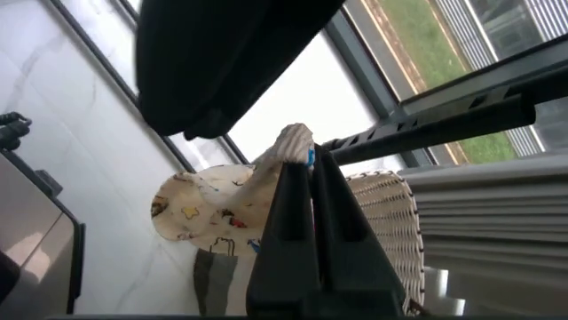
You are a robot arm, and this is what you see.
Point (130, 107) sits 78.1 cm from the camera.
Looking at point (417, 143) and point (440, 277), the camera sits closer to point (417, 143).
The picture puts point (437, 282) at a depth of 124.4 cm.
